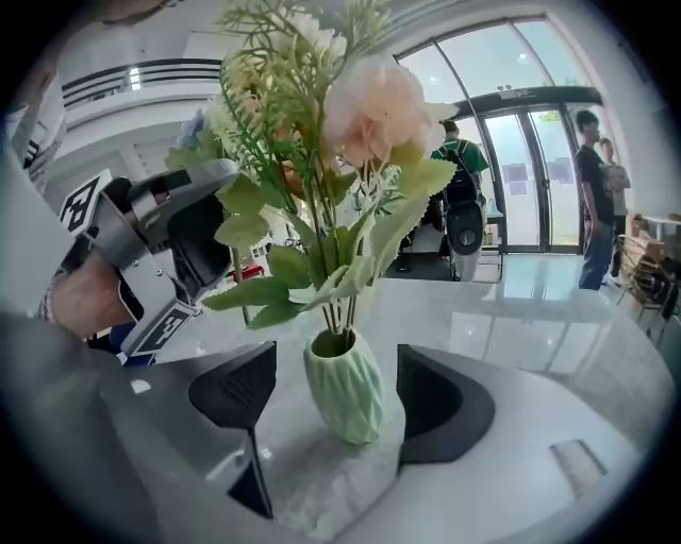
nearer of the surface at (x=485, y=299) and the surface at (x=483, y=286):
surface at (x=485, y=299)
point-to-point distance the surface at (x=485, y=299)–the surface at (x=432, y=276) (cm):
208.4
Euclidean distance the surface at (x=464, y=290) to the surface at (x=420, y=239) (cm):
279.1
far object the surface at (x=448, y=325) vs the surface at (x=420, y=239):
surface at (x=420, y=239)
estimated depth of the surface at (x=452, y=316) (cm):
25.5
